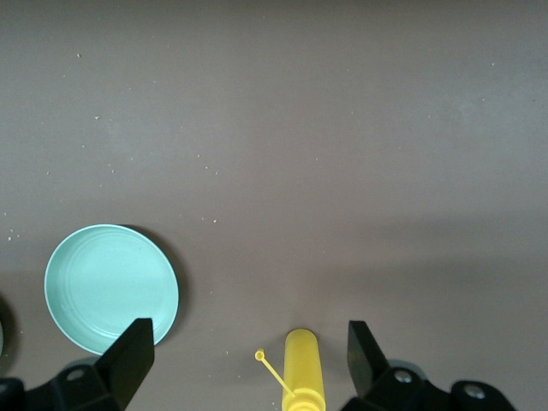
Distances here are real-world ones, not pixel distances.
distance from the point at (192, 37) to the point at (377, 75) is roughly 25.5 cm
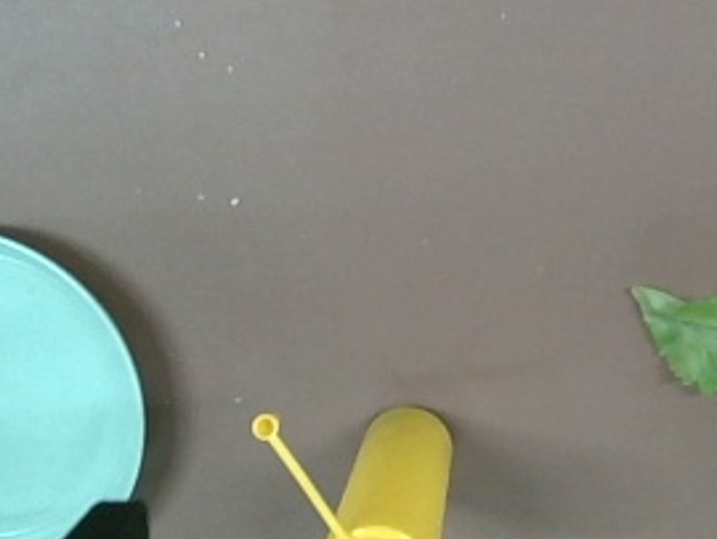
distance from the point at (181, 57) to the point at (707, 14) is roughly 26.8 cm
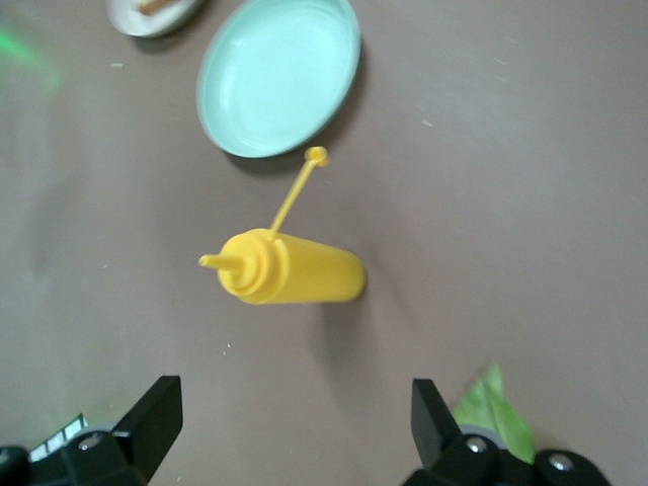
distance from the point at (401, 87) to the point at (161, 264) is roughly 34.2 cm
